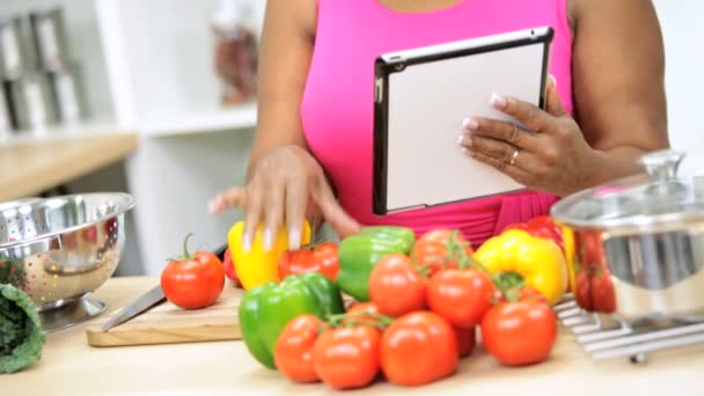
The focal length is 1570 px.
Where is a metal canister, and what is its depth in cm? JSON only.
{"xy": [50, 37], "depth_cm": 353.3}
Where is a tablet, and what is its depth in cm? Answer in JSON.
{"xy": [440, 115], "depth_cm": 170.6}
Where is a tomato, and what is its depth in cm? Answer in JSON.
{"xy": [419, 349], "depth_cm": 141.0}
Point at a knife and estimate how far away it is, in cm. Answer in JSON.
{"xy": [147, 300], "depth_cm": 181.7}
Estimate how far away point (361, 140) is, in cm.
205.9
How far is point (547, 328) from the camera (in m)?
1.423
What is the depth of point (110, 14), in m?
3.152
